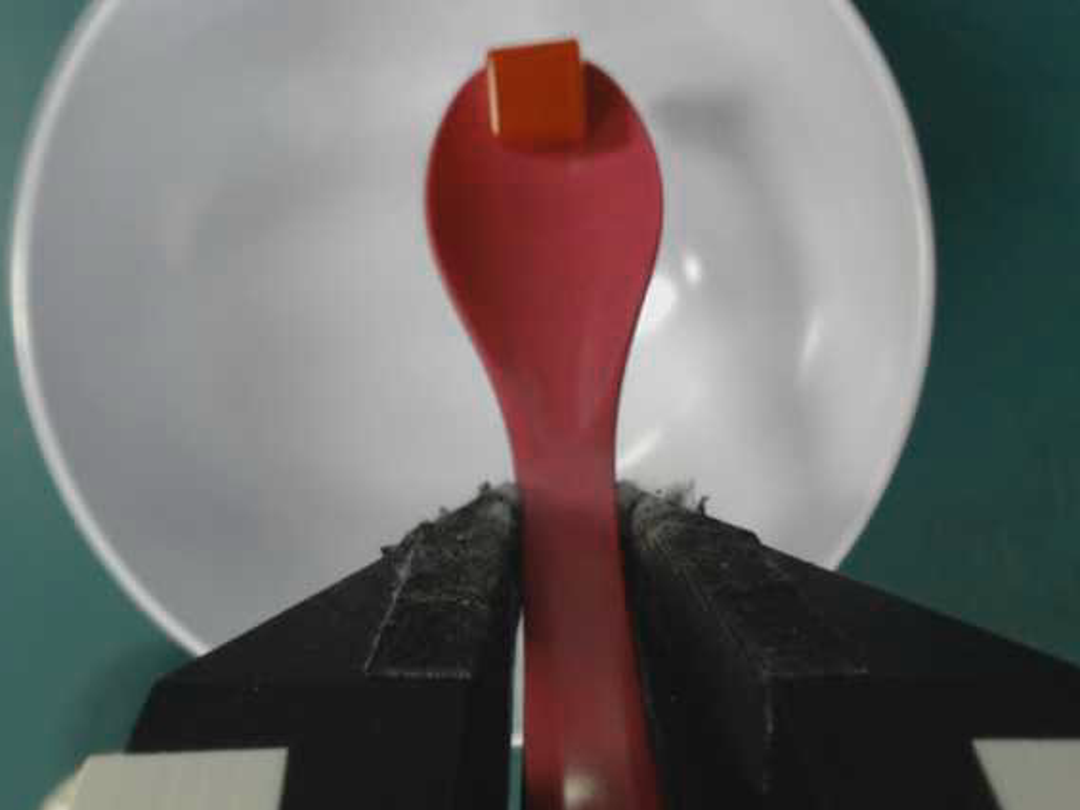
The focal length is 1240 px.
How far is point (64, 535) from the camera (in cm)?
28.7
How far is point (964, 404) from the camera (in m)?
0.257
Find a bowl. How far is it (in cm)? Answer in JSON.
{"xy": [237, 344], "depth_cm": 25.0}
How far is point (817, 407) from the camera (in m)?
0.216
